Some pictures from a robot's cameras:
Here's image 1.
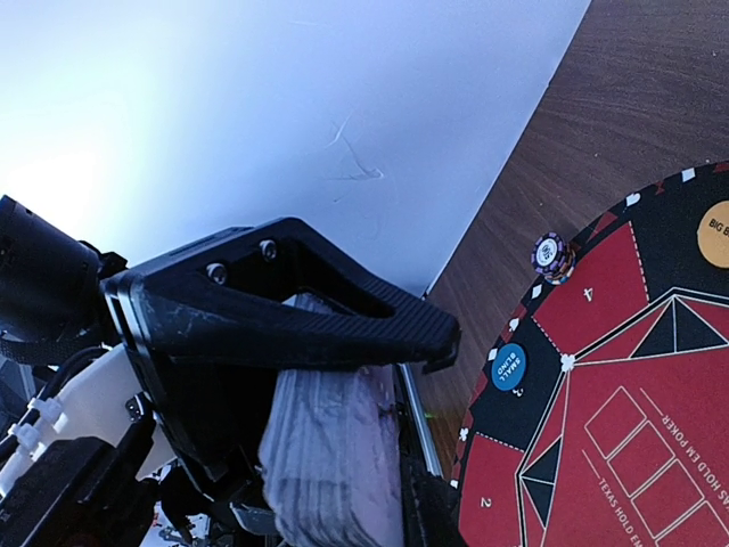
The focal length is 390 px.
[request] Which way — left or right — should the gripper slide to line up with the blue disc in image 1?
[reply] right
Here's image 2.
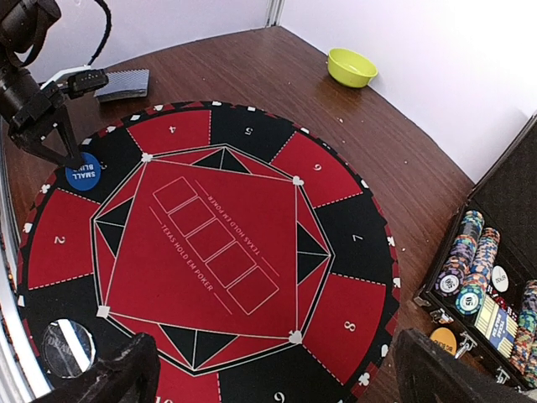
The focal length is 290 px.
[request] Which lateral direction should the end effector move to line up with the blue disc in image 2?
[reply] left
